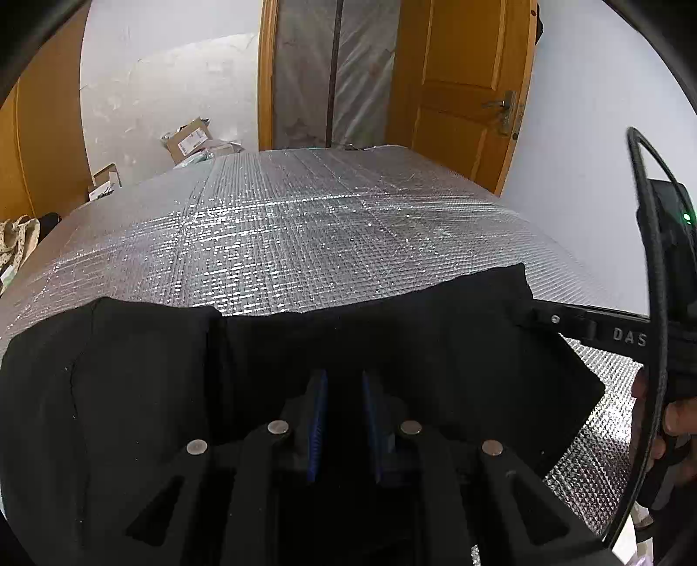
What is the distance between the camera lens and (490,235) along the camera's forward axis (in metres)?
0.28

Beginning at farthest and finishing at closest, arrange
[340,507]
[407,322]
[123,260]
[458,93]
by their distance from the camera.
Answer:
[458,93] → [123,260] → [407,322] → [340,507]

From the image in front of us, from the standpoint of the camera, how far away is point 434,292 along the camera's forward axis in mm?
164

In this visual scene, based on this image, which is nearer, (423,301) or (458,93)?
(423,301)

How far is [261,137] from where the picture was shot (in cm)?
108.4

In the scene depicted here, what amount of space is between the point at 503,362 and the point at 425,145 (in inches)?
53.33

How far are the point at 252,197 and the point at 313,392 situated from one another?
289mm

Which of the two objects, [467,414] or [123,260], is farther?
[123,260]

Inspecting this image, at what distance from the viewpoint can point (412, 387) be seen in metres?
0.12

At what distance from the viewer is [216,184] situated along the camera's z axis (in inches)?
13.38

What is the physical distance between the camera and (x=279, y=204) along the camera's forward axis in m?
0.29

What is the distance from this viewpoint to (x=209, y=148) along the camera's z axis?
0.88 metres

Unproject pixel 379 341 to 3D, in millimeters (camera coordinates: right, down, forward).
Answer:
(17, 18, 136)

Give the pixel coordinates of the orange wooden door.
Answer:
(462, 87)

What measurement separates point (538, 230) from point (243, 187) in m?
0.44

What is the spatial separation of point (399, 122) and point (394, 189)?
4.450ft

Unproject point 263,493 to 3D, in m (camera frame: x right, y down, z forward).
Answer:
(-0.019, 0.043, 0.048)

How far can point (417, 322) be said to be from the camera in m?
0.14
